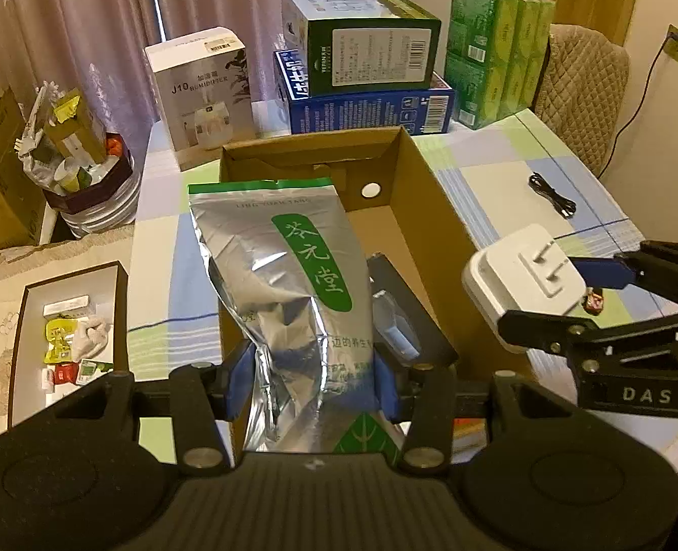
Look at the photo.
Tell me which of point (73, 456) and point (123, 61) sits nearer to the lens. point (73, 456)
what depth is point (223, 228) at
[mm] ~157 millimetres
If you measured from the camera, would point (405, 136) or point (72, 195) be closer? point (405, 136)
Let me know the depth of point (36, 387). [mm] ~541 millimetres
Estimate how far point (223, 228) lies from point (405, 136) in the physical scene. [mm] ~309 millimetres
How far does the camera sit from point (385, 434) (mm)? ~132 millimetres
